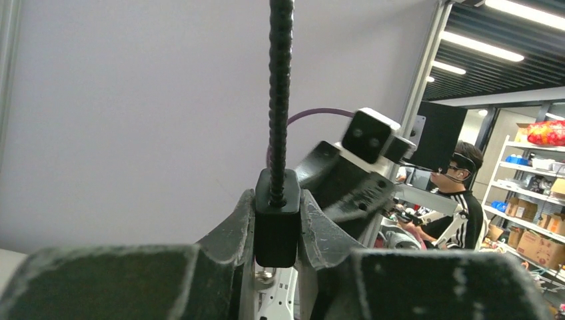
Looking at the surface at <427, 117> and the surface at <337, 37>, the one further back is the surface at <427, 117>.
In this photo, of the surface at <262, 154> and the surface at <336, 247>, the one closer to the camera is the surface at <336, 247>.
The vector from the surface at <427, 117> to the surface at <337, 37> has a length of 38.6 centimetres.
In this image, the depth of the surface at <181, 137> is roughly 76.8 centimetres.
